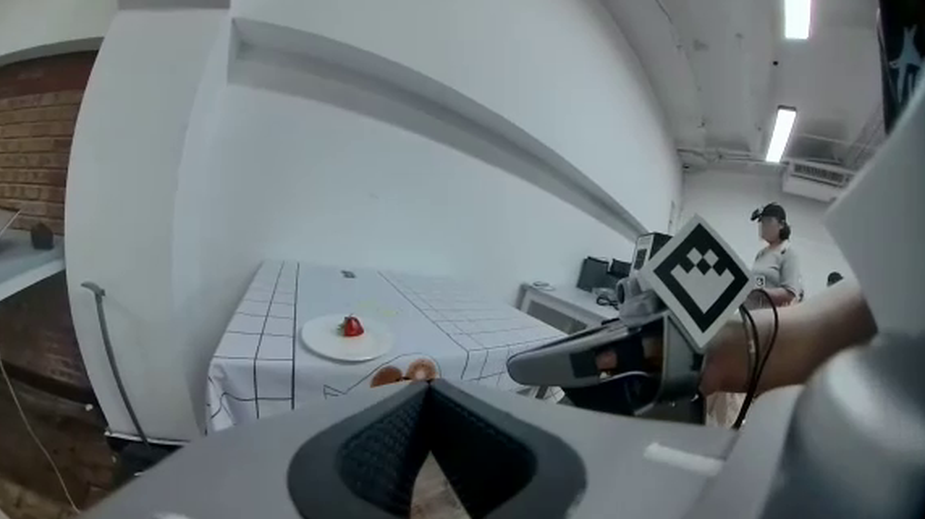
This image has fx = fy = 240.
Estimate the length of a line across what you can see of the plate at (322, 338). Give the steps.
Actual size ≈ 15.3 cm
Edge pixels: (301, 332), (394, 343)
Size in the image = sqrt((394 - 301)^2 + (343 - 332)^2) = 94 px
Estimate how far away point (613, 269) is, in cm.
160.3
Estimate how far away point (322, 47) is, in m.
0.512
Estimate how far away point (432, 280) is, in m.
0.895
